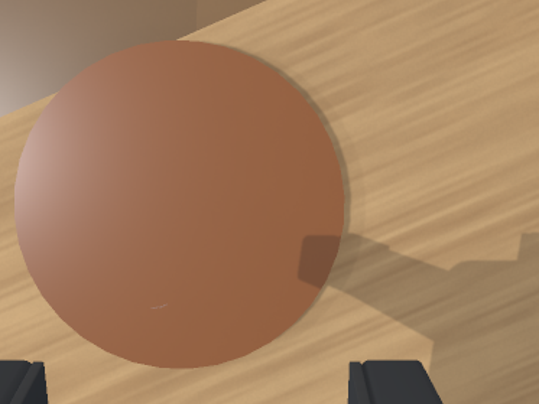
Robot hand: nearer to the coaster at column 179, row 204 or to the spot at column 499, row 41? coaster
